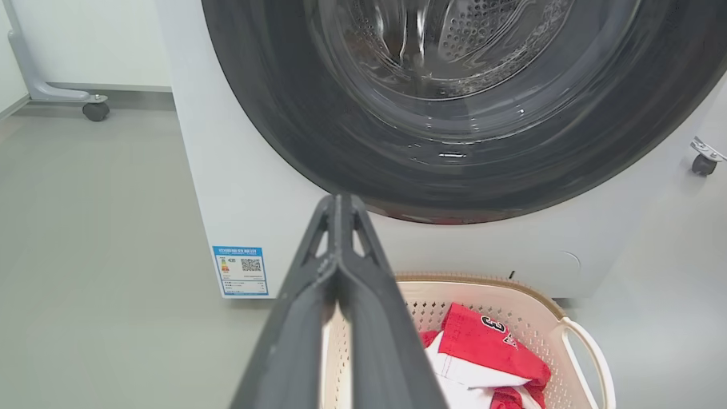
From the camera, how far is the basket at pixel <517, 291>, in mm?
The camera is separated from the basket at pixel <517, 291> by 507 mm.

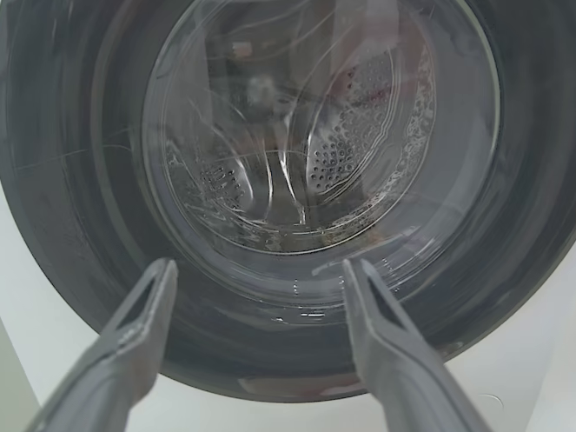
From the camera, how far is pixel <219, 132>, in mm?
The camera is separated from pixel <219, 132> by 366 mm.

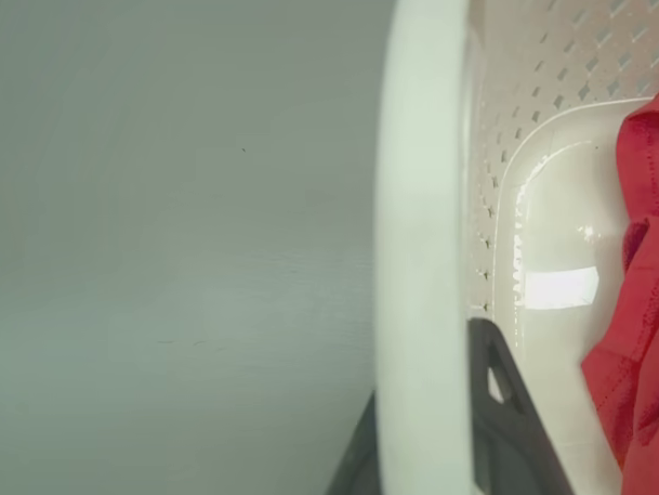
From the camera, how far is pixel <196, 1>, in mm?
The camera is separated from pixel <196, 1> by 383 mm.

